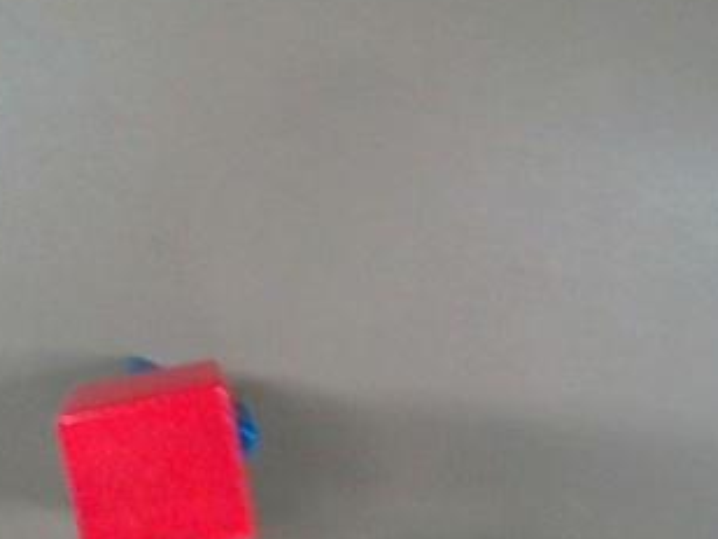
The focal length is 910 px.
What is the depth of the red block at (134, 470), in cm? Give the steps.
Actual size ~ 4.9 cm
Edges: (67, 484), (239, 450)
Size in pixels = sqrt((239 - 67)**2 + (484 - 450)**2) = 175 px
Depth = focal length * actual size / size in pixels = 910 * 4.9 / 175 = 25.5 cm
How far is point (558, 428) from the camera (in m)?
0.385
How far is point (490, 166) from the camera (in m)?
0.376
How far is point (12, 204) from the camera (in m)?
0.344
